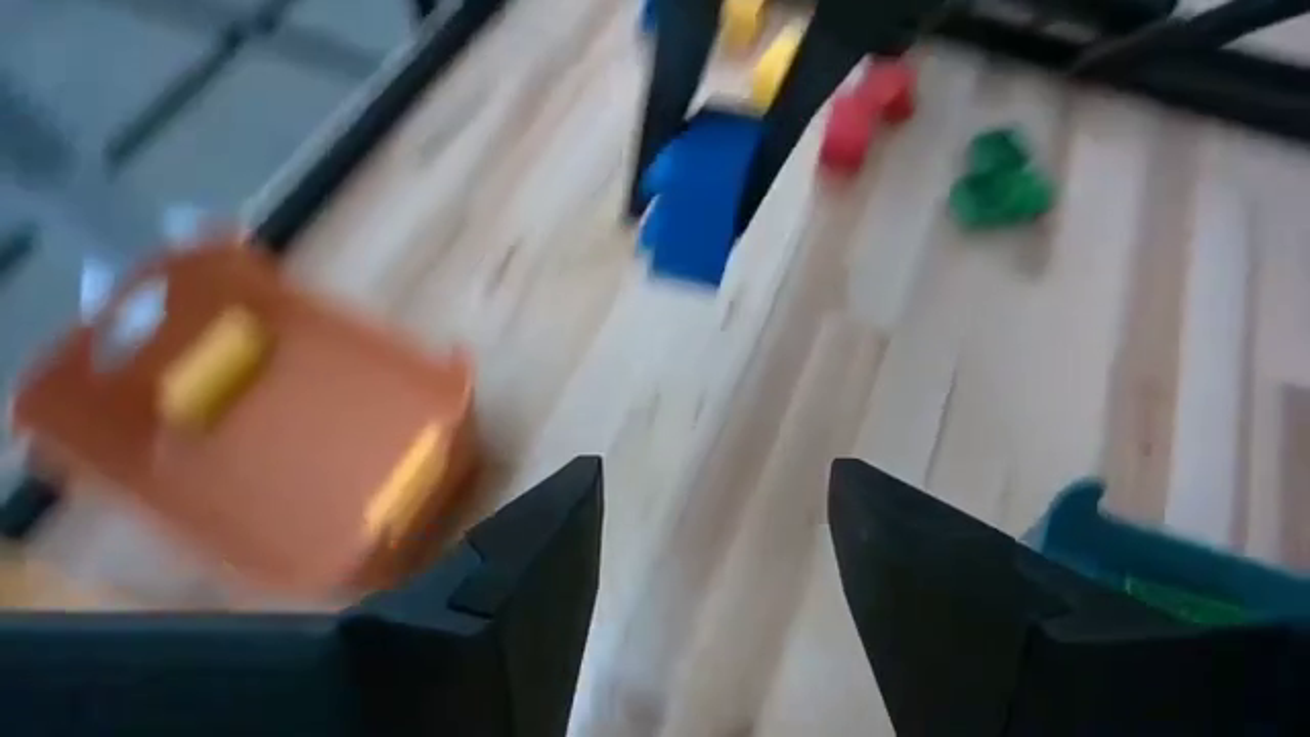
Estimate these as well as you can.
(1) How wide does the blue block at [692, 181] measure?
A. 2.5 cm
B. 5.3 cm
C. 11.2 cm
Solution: A
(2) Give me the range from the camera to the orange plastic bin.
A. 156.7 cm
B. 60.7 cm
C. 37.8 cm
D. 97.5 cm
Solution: C
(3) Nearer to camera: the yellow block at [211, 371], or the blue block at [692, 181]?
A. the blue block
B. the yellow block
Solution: A
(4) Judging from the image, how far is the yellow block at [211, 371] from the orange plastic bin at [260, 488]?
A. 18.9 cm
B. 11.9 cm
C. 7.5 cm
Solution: C
